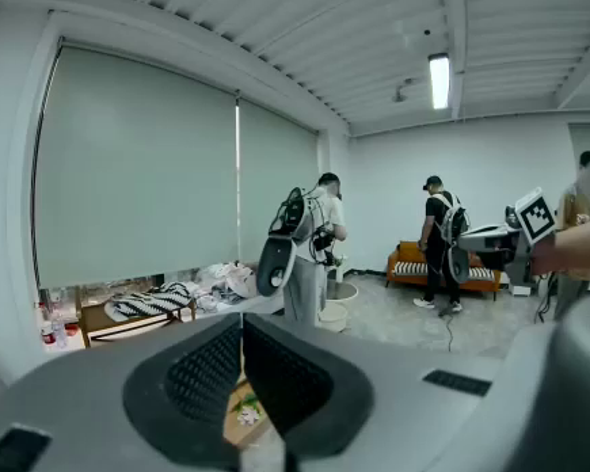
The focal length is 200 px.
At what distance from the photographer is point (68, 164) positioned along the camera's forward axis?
752 millimetres

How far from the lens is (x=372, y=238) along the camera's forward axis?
3960mm

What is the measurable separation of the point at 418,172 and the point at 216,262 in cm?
357.3

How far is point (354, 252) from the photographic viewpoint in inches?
163.91

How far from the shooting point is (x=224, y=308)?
1.729 meters

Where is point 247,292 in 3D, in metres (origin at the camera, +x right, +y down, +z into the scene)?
(-0.440, 0.552, 1.925)

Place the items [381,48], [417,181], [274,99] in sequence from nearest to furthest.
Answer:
[381,48] → [274,99] → [417,181]

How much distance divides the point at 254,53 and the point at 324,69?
85.6 centimetres

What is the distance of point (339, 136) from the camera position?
3.492 metres

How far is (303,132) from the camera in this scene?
9.471 feet

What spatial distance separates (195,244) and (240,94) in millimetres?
1672

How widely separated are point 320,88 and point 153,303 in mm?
3017

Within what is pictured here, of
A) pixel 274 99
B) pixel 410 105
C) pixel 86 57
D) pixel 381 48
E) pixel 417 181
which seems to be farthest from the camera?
pixel 417 181

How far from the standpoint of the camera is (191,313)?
3.922 feet

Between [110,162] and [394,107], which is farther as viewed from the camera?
[394,107]

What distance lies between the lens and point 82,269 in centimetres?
89.8

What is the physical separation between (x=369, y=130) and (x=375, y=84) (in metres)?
1.257

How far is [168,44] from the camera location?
100.9 centimetres

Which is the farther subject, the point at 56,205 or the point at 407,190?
the point at 407,190

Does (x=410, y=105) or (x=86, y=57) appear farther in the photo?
(x=410, y=105)

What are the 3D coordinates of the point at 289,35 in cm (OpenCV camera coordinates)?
(6.8, -184.5, 143.4)

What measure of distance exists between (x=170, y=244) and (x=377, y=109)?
358.2 cm

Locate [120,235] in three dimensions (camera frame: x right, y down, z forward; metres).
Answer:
(-1.208, 0.022, 1.105)
